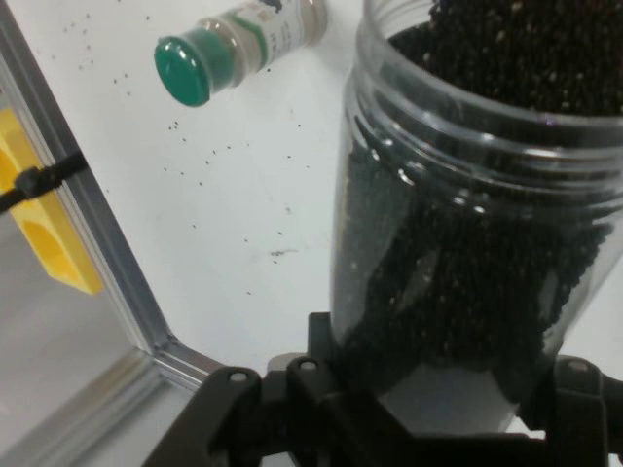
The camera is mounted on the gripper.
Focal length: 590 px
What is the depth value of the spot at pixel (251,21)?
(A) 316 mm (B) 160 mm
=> A
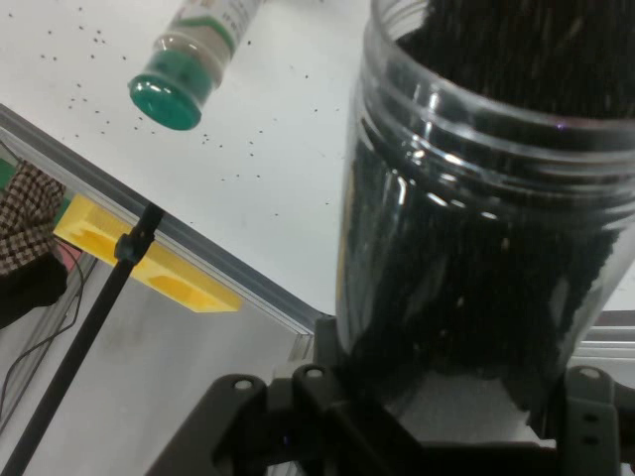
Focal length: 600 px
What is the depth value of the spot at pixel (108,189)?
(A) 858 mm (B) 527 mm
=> A
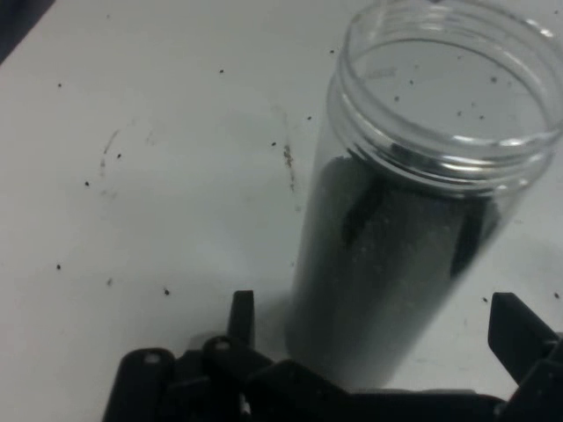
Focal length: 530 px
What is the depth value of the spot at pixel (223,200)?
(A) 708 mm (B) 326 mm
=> B
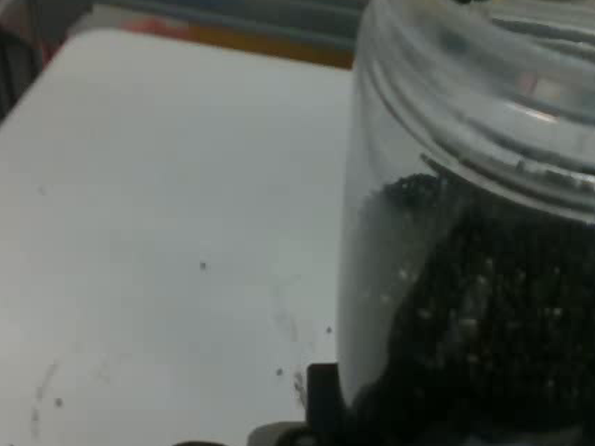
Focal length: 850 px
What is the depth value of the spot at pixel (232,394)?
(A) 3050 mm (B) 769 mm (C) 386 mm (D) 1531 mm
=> C
